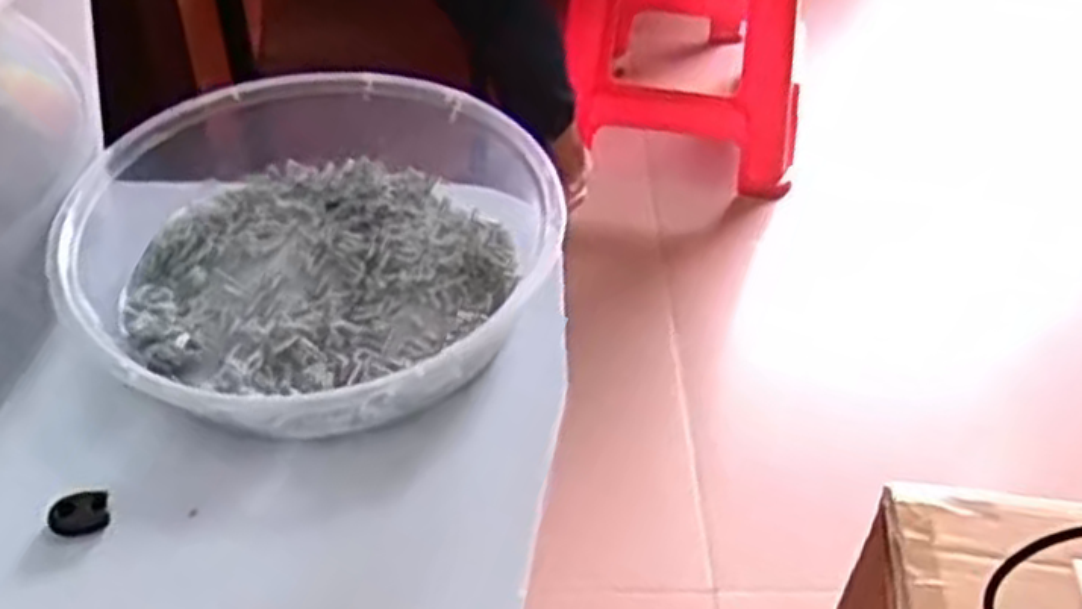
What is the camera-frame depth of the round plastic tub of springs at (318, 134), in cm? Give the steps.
Edge pixels: (46, 256), (561, 256)
Actual size parallel to the image plane ≈ 20.3 cm
Apparent size = 561 − 46 = 515 px
Focal length ≈ 1080 px
Distance = focal length × actual size ÷ apparent size = 1080 × 20.3 ÷ 515 = 42.6 cm
